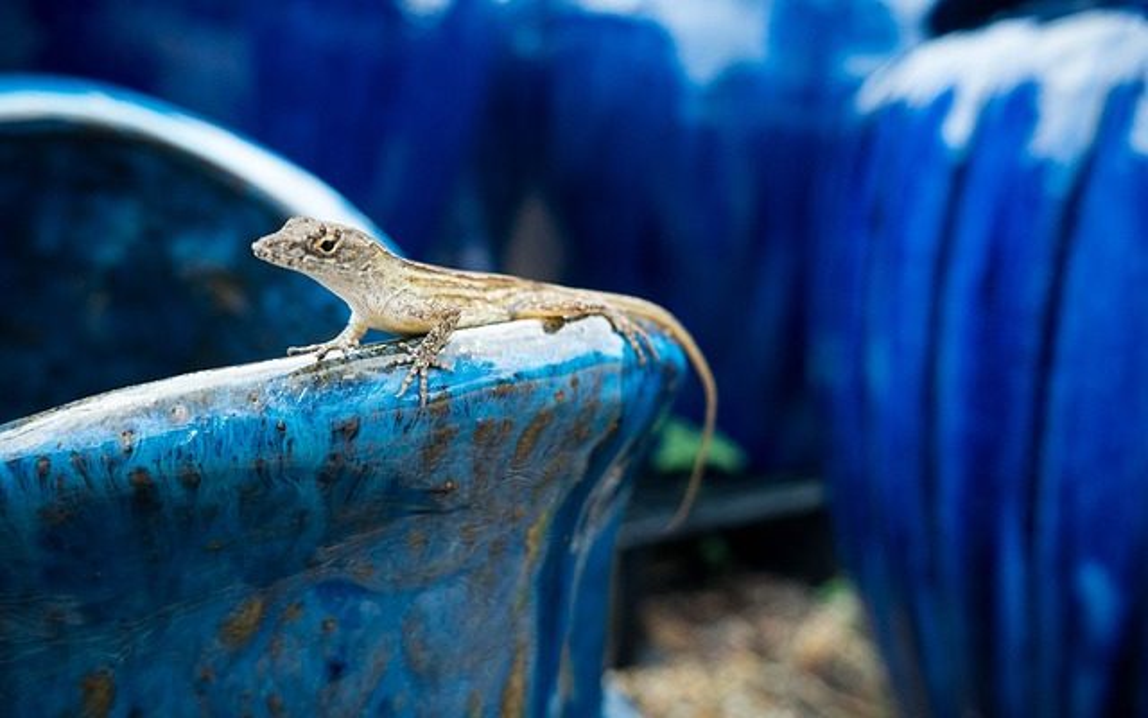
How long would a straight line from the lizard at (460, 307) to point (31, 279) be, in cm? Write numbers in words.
Ten centimetres
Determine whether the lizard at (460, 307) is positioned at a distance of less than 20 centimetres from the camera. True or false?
False
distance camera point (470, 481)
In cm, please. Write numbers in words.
Twenty-one centimetres
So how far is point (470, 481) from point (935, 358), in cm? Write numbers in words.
Seventeen centimetres
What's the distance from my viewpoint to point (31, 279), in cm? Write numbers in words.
Thirty-three centimetres
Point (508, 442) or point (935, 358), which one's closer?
Point (508, 442)
